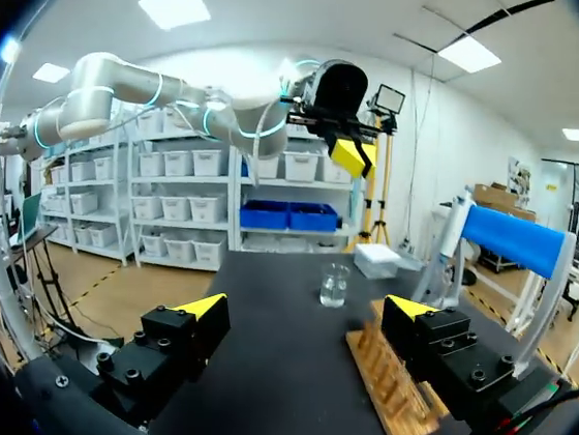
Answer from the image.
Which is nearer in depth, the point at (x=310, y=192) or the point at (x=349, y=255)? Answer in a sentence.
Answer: In the comparison between the point at (x=310, y=192) and the point at (x=349, y=255), the closer to the camera is the point at (x=349, y=255).
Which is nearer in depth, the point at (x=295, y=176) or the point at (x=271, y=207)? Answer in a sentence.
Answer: In the comparison between the point at (x=295, y=176) and the point at (x=271, y=207), the closer to the camera is the point at (x=295, y=176).
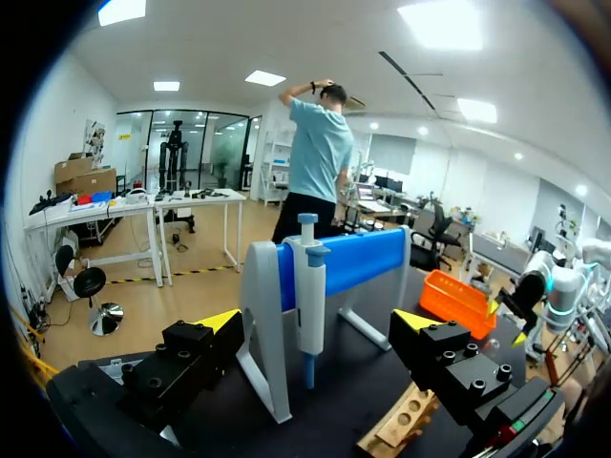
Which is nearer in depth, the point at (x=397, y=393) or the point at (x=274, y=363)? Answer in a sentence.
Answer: In the comparison between the point at (x=397, y=393) and the point at (x=274, y=363), the closer to the camera is the point at (x=274, y=363).
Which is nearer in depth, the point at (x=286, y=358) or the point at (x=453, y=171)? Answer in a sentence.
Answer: In the comparison between the point at (x=286, y=358) and the point at (x=453, y=171), the closer to the camera is the point at (x=286, y=358).
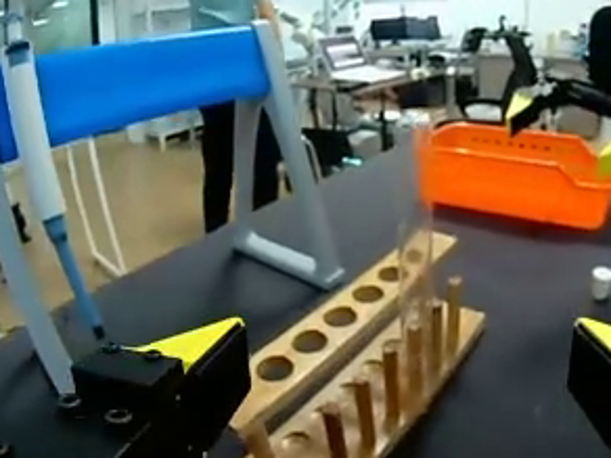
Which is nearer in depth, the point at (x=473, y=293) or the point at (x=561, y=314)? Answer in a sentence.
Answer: In the comparison between the point at (x=473, y=293) and the point at (x=561, y=314), the closer to the camera is the point at (x=561, y=314).
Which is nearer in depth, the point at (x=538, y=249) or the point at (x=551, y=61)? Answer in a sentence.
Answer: In the comparison between the point at (x=538, y=249) and the point at (x=551, y=61), the closer to the camera is the point at (x=538, y=249).
